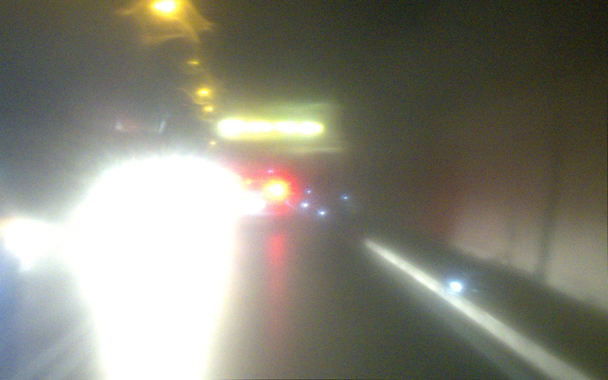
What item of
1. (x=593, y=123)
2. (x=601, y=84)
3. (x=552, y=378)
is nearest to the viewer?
(x=552, y=378)

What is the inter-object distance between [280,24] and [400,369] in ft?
227

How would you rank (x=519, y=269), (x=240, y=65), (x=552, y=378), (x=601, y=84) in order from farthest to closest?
1. (x=240, y=65)
2. (x=519, y=269)
3. (x=601, y=84)
4. (x=552, y=378)

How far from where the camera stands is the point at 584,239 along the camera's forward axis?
12.4 meters

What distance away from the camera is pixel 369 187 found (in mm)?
77138

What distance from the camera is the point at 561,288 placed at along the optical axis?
12.6m

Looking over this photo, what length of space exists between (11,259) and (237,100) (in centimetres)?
6643

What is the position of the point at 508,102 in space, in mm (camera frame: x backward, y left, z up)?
(-16483, -3139, 1263)

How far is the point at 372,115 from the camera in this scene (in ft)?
252

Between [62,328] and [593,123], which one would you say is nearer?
[62,328]

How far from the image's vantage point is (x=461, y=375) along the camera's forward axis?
7.98 metres

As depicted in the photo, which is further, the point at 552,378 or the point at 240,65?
the point at 240,65

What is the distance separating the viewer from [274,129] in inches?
3031

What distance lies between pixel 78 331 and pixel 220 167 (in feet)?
220

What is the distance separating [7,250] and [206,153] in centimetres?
6659

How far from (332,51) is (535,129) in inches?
2469

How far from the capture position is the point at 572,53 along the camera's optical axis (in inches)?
523

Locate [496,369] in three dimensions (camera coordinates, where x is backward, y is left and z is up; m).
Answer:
(-8.49, -1.52, -1.42)

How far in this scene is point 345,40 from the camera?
76.4 metres

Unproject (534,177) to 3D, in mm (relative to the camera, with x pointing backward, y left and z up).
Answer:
(-14226, -3052, 114)

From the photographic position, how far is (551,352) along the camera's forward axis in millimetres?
8378

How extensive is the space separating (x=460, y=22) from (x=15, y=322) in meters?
11.0

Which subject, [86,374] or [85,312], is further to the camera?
[85,312]
